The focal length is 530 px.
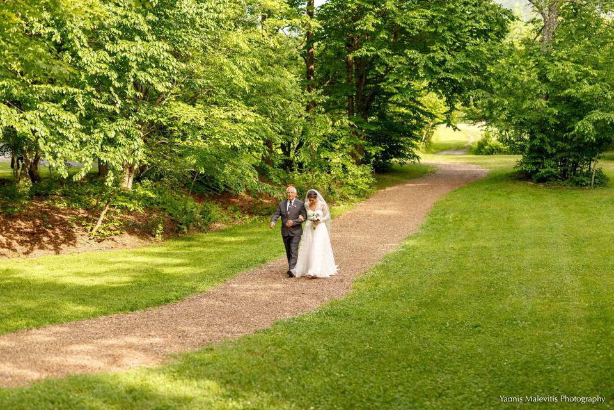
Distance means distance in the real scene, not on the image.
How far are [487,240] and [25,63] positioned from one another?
41.6ft

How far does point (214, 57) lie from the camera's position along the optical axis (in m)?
17.1

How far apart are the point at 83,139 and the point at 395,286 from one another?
8.27 meters

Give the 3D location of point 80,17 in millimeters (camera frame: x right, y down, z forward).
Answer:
(-5156, -4254, 12094)

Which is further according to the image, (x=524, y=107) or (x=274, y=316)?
(x=524, y=107)

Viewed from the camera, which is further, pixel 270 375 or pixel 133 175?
pixel 133 175

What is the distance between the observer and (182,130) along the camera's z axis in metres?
17.5

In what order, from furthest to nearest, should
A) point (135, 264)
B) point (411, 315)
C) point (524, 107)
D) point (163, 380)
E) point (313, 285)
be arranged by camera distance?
point (524, 107)
point (135, 264)
point (313, 285)
point (411, 315)
point (163, 380)

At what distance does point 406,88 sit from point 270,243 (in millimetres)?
11609

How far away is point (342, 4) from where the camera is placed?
2464 centimetres

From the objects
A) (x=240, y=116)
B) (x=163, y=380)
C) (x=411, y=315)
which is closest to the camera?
(x=163, y=380)

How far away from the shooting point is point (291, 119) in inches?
842

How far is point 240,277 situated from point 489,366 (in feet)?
22.0

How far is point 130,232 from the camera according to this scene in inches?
682

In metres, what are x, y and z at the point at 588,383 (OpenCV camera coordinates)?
(3.34, 2.11, 6.30)

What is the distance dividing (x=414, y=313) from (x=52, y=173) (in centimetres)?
1623

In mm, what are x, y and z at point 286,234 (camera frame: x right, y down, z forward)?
(-456, 659, 12039)

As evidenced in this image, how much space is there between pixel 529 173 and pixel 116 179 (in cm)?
1952

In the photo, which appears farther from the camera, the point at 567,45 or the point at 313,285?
the point at 567,45

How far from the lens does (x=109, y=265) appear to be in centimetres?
1358

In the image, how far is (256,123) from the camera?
1805 centimetres

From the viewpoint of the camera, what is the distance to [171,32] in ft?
47.6

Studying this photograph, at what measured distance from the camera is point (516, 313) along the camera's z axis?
9.01m
